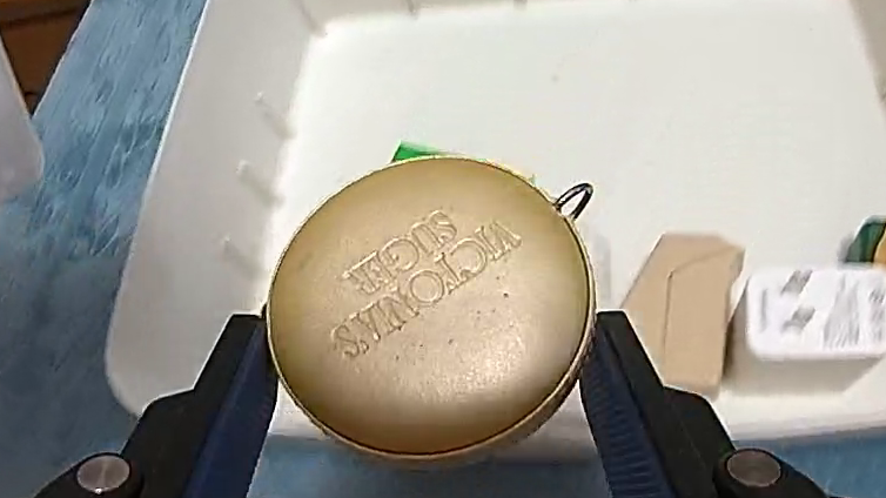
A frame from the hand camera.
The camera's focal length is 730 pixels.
<question>Before I do anything, I need to know how wide the gold tin is.</question>
<answer>2.0 inches.</answer>
